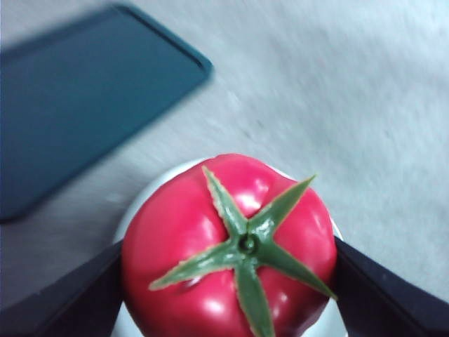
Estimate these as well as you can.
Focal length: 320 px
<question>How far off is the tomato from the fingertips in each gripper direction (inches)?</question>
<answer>left by 0.7, up by 0.6 and back by 0.5</answer>
